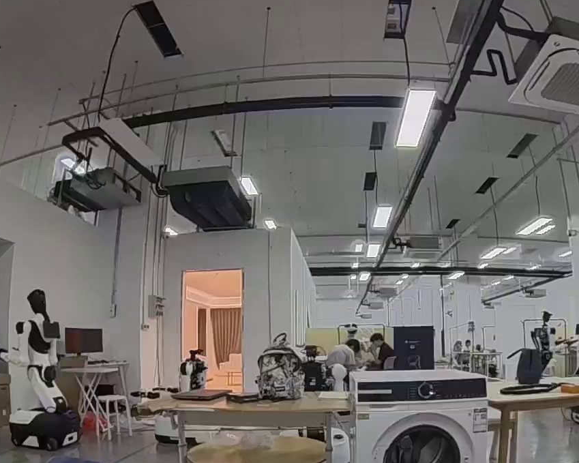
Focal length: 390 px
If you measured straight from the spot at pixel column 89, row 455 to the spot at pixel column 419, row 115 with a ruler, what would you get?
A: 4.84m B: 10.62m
A
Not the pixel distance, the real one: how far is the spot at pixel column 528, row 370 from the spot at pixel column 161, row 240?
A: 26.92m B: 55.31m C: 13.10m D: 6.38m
D
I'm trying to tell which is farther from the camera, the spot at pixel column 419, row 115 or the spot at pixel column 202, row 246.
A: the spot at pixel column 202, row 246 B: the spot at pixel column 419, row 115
A
